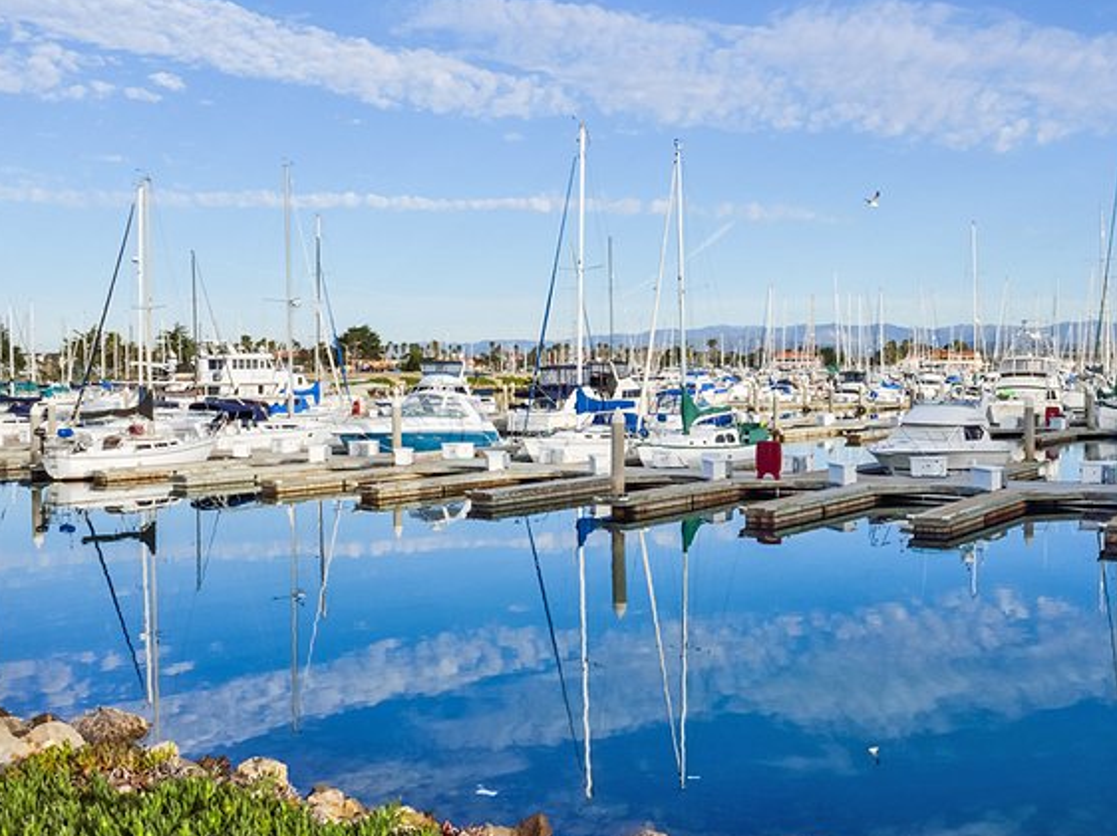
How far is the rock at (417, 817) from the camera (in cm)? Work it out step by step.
Endpoints: (397, 818), (437, 822)
Actual size: about 27.4 cm
Apparent size = sqrt((437 - 397)^2 + (822 - 818)^2) = 40 px
Focal length: about 1230 px
Depth = focal length * actual size / apparent size = 1230 * 27.4 / 40 = 842.5 cm
